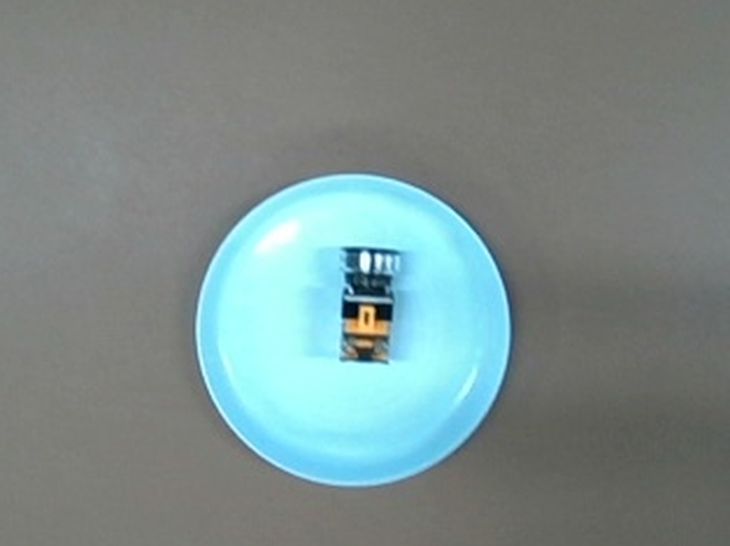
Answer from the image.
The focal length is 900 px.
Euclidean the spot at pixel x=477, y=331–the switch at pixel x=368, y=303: 7 cm
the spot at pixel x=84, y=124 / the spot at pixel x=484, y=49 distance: 25 cm
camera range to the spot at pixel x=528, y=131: 55 cm
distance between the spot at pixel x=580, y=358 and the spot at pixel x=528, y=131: 14 cm
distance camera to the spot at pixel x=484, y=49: 55 cm
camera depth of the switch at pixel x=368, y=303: 52 cm
